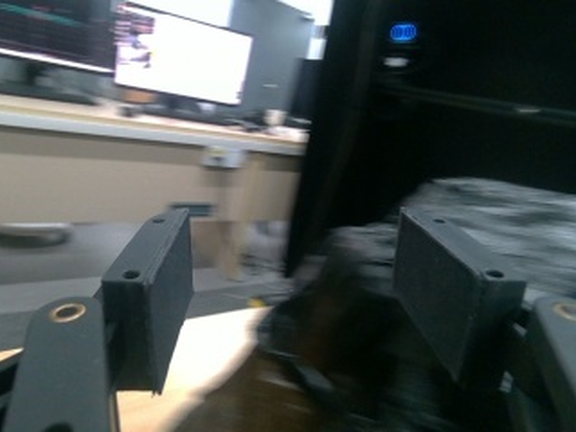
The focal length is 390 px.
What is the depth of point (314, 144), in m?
1.618
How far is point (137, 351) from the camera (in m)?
0.079
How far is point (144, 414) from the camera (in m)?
0.428
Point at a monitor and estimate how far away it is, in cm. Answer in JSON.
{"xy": [180, 56], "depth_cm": 182.2}
